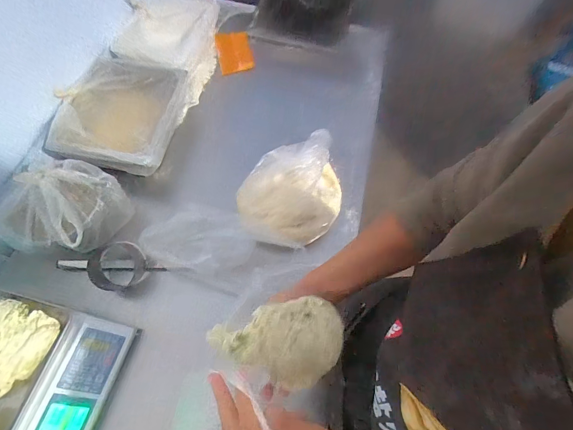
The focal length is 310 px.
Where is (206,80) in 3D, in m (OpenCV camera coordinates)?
(-0.270, -0.455, 1.060)

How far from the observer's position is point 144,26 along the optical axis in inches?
38.84

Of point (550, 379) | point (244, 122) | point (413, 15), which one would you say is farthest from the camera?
point (244, 122)

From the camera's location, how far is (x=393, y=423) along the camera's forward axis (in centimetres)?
34.1

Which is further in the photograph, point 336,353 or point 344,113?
point 344,113

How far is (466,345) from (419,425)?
0.126 meters

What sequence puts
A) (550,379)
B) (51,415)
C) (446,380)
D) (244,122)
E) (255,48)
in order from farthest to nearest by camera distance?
1. (244,122)
2. (255,48)
3. (51,415)
4. (446,380)
5. (550,379)

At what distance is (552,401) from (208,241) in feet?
1.963

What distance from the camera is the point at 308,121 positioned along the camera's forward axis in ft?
4.330

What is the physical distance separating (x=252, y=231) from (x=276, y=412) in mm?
430

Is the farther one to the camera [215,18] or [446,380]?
[215,18]

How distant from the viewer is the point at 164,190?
91.9 cm

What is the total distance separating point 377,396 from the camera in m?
0.355

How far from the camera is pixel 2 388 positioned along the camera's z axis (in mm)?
509

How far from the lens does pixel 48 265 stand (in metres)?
0.726

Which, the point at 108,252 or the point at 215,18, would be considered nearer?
the point at 108,252

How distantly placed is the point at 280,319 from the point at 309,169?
0.393 metres

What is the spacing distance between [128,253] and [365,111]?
0.950 meters

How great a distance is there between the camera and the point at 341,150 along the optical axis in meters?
0.916

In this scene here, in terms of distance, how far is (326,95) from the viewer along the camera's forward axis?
1161mm

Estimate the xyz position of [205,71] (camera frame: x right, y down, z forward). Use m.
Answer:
(-0.266, -0.473, 1.027)

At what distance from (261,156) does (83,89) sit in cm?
66.2

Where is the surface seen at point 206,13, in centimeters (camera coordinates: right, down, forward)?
(-26.2, -66.2, 103.3)
